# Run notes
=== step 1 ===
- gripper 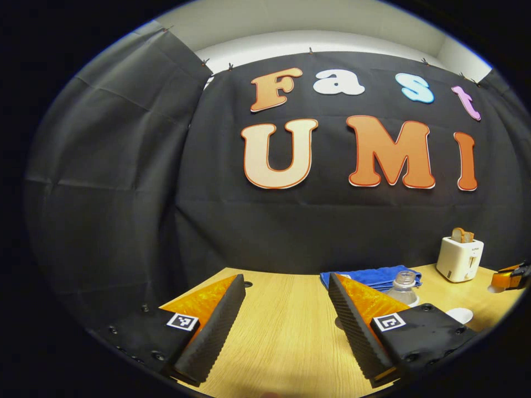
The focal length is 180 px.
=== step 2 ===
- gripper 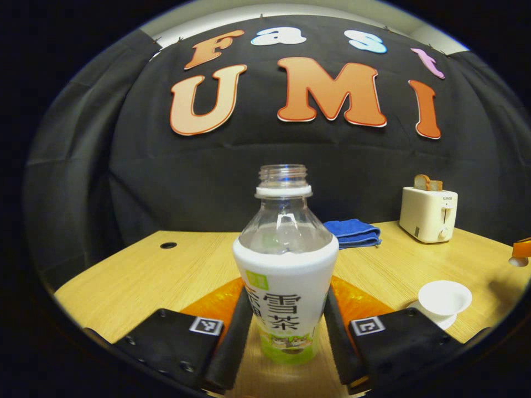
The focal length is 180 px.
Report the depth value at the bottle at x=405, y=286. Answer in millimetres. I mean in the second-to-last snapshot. About 139 millimeters from the camera.
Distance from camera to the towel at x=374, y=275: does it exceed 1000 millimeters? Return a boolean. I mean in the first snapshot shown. False
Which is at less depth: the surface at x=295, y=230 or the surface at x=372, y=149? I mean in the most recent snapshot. The surface at x=295, y=230 is closer.
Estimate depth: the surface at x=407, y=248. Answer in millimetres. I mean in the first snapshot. 531 millimeters, roughly.
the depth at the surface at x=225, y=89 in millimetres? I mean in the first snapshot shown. Looks like 808 millimeters.
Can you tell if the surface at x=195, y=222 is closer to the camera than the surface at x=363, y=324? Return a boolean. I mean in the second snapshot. False
